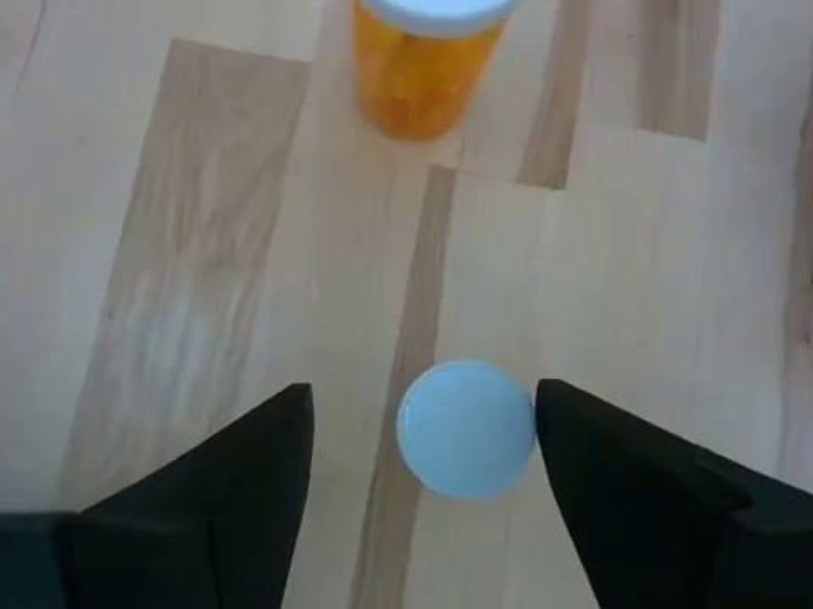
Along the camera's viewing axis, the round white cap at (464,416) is 10 cm out.
